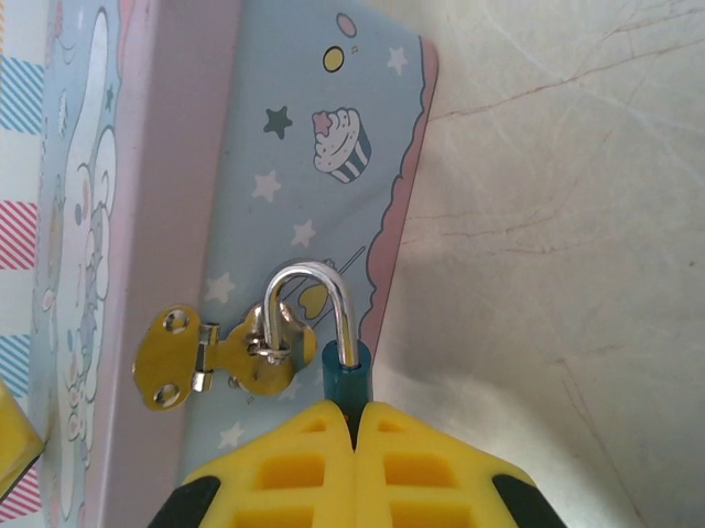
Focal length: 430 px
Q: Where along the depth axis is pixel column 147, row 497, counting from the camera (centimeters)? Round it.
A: 9cm
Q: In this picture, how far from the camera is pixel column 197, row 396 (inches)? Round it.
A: 4in
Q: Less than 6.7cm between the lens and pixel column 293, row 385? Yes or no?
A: no
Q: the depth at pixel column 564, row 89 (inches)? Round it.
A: 4in
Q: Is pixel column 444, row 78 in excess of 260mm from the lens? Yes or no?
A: no
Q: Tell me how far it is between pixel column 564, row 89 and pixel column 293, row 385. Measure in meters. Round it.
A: 0.09m
